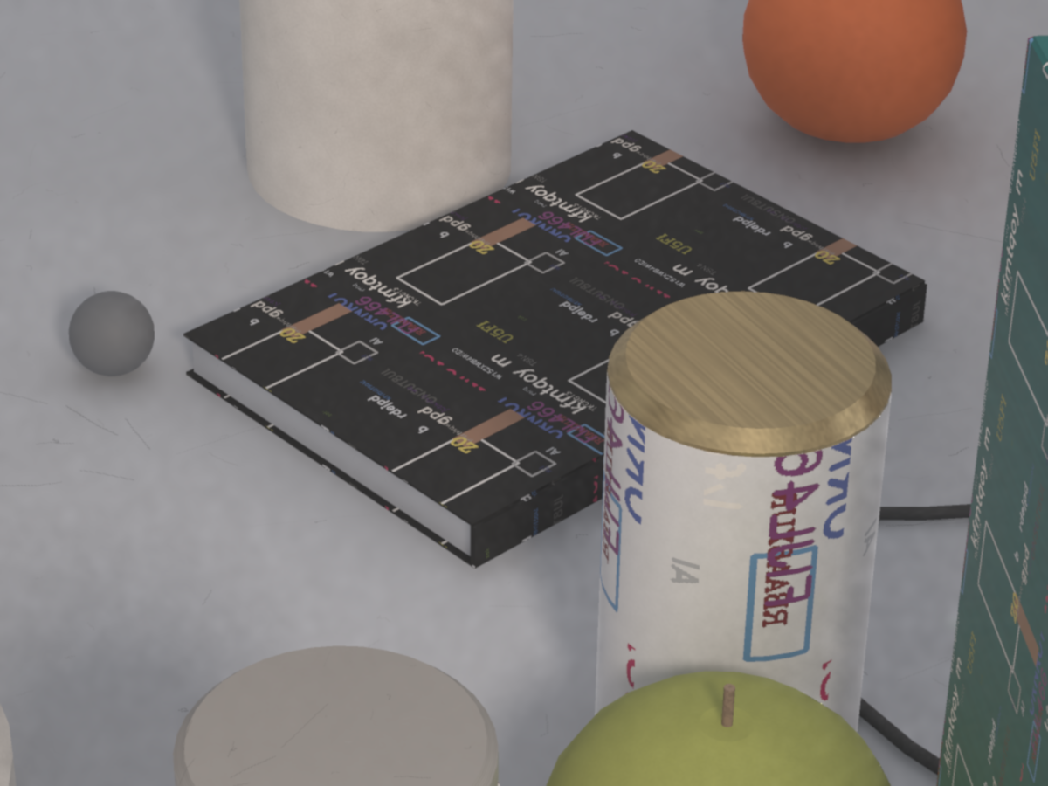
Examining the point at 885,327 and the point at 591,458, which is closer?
the point at 591,458

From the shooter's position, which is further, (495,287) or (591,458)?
(495,287)

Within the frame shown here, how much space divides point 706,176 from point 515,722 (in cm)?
26.7

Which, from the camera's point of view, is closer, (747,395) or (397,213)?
(747,395)

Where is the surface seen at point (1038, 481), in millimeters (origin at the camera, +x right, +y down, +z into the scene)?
(89, 15, 507)

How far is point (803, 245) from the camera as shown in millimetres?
930

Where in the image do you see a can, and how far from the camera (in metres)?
[741, 497], 0.662 metres

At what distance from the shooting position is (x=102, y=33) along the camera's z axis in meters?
1.077

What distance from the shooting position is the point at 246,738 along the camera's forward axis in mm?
518

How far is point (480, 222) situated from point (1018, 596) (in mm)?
437

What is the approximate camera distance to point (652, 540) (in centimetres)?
67.9

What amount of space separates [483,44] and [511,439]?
0.164m

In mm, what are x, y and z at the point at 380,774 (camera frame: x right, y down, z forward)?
(-25, 66, 510)

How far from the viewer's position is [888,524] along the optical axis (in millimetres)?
832

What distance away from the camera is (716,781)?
628 mm

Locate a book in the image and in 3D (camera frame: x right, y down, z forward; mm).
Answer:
[518, 334], at (-2, -18, 884)

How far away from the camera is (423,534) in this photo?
2.707 feet

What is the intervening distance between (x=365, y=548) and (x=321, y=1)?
0.194m

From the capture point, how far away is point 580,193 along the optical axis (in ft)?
3.133
